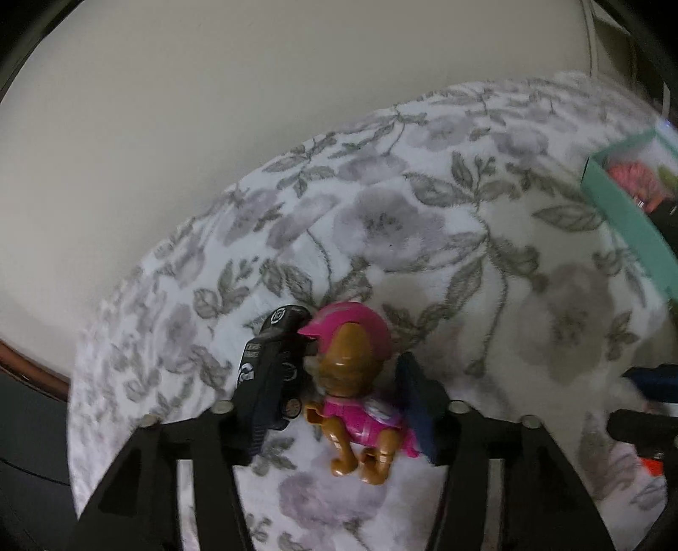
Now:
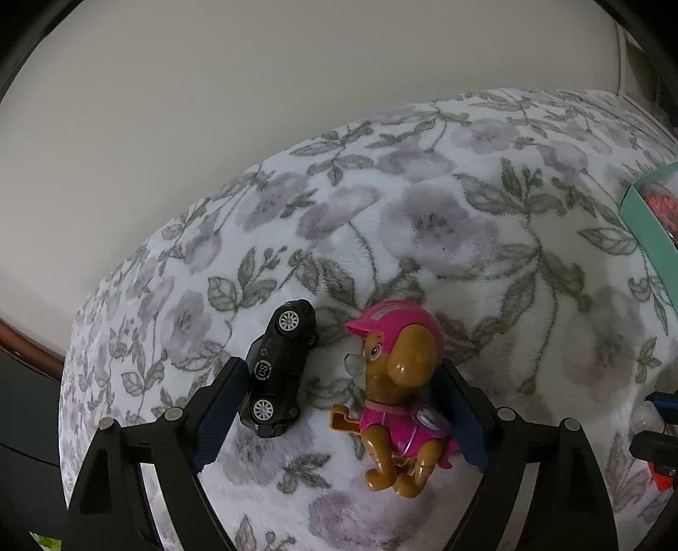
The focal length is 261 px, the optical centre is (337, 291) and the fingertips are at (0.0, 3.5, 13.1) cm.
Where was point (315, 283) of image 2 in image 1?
[279, 287]
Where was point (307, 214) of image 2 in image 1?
[275, 226]
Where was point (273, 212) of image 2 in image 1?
[248, 227]
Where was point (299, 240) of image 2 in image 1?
[268, 250]
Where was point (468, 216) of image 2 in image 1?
[417, 212]
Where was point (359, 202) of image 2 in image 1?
[320, 210]
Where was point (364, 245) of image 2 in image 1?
[321, 249]
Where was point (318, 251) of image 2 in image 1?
[281, 259]
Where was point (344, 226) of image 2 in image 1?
[304, 233]
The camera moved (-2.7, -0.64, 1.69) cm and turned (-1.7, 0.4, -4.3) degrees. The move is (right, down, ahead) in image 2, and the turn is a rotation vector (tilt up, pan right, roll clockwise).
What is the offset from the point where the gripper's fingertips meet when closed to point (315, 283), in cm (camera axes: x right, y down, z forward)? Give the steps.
Same point in image 1: (279, 287)
Lens distortion: small
With the camera's turn undone = (279, 287) rotated by (1.7, -0.4, 4.3) degrees = (278, 275)
Shift in x = 278 - 315 = -37 px
Pixels from centre = 278 - 337 = -59 px
Depth = (focal length * move right - pixels from centre * move ahead) / shift = (261 * (-2.7) - (-59) * 1.69) / (-37) = (-704.7 - (-99.71)) / (-37) = -604.99 / (-37) = 16.4 cm
Right of the camera = (x - centre x) * depth / focal length = (315 - 337) * 16.4 / 261 = -1.4 cm
Down from the camera = (y - centre y) * depth / focal length = (283 - 291) * 16.4 / 261 = -0.5 cm
From the fingertips = (right, down, depth) - fingertips = (-1.4, -0.5, 16.4) - (0.0, 3.5, 13.1) = (-1.4, -4.0, 3.3) cm
Between the fingers? no
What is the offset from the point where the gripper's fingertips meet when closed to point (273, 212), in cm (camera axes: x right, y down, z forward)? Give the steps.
Same point in image 1: (248, 227)
Lens distortion: too large to triangulate
Depth by eye: about 21.5 cm
Right of the camera: about -5.5 cm
Down from the camera: about -6.8 cm
From the fingertips = (right, down, depth) - fingertips = (-5.5, -6.8, 21.5) - (0.0, 3.5, 13.1) = (-5.5, -10.3, 8.4) cm
Between the fingers? no
